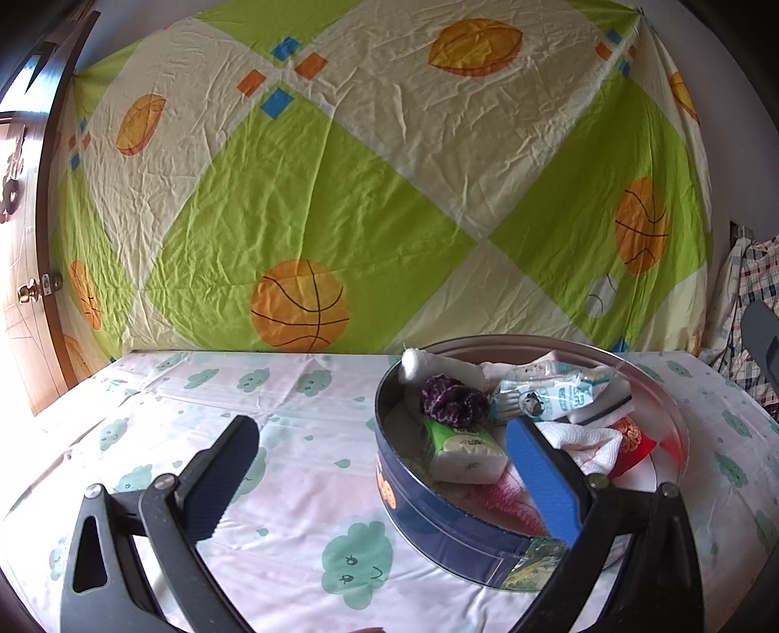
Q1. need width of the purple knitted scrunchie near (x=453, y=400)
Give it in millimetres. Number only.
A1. 32

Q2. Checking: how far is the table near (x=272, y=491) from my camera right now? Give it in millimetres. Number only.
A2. 203

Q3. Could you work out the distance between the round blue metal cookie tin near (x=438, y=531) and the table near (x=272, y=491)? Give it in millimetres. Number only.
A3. 140

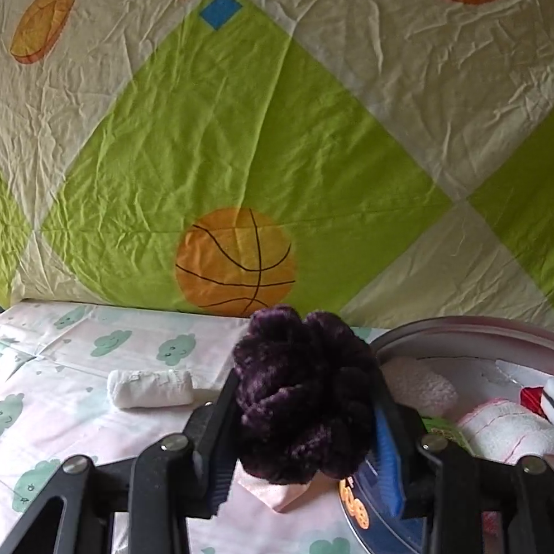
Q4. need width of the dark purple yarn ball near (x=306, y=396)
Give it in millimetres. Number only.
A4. 42

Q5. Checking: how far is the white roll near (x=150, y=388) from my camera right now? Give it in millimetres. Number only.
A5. 269

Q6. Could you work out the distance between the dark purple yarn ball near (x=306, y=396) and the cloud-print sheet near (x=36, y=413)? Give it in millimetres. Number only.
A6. 318

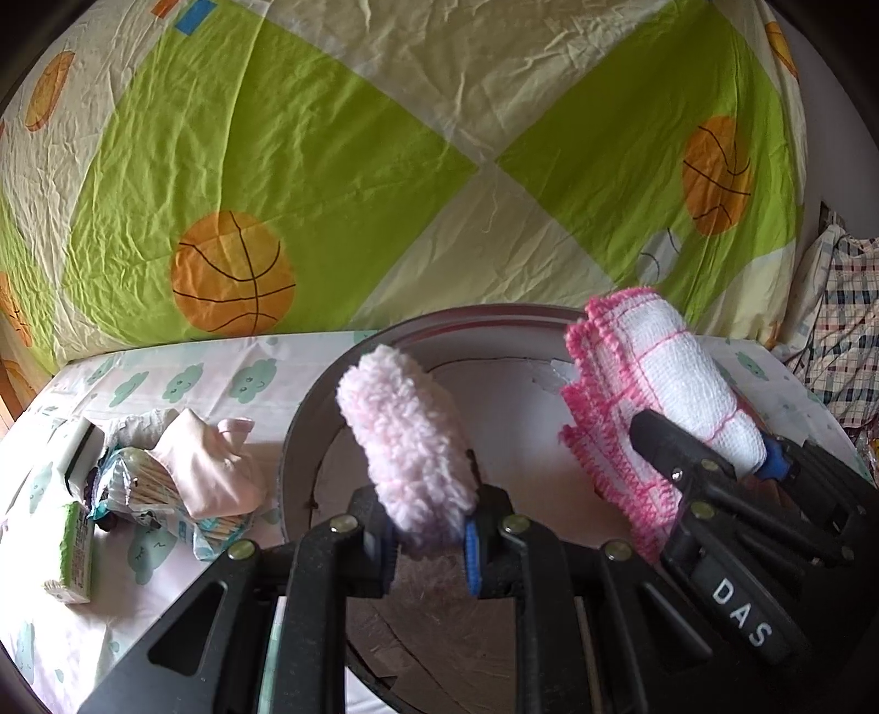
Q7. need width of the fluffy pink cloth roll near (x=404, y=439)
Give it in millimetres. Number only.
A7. 29

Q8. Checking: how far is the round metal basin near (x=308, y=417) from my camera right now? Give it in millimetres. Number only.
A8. 153

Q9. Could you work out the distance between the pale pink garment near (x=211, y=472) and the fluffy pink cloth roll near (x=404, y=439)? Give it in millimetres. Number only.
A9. 125

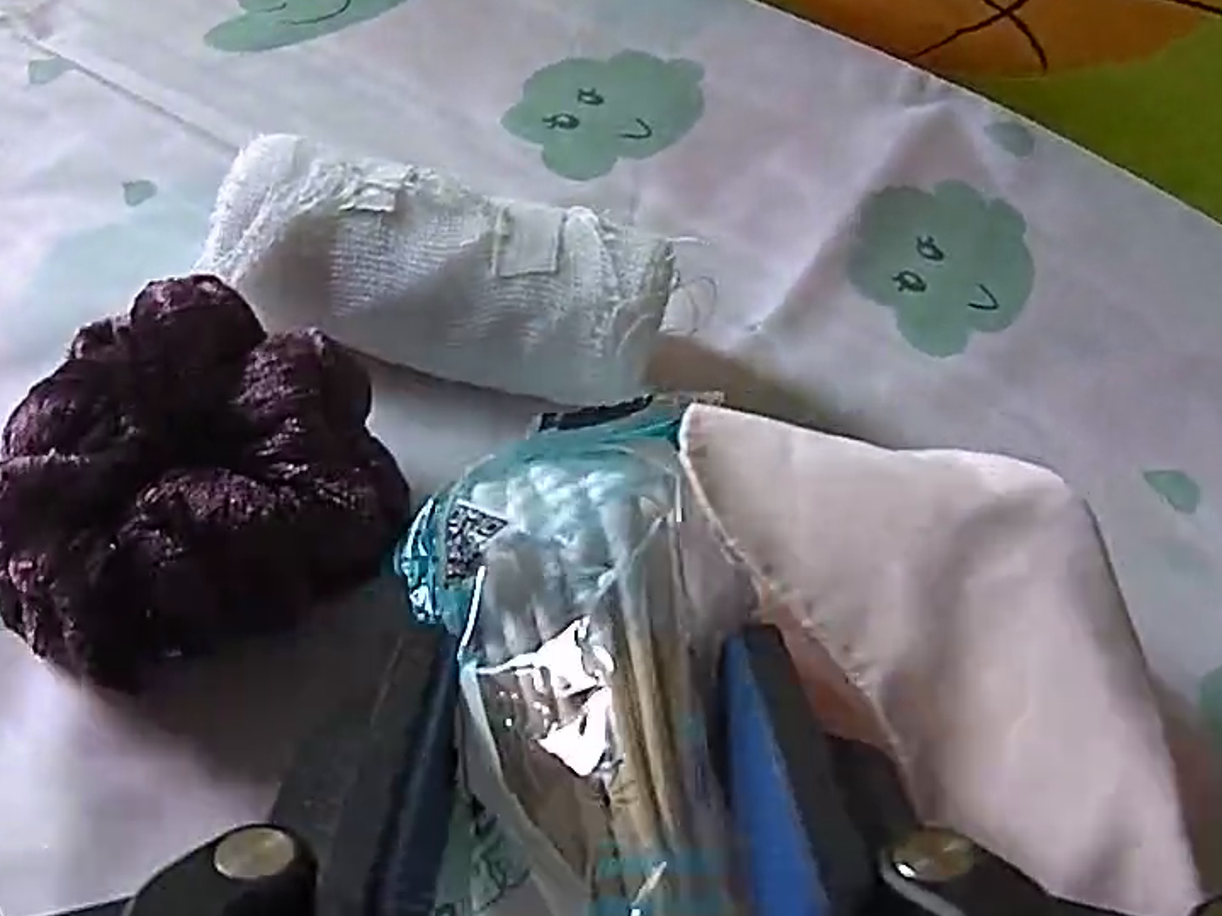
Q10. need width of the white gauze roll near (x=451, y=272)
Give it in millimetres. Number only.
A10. 32

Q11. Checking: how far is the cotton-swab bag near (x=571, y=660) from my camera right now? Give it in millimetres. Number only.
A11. 110

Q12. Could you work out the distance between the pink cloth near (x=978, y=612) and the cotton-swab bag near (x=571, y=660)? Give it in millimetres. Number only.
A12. 48

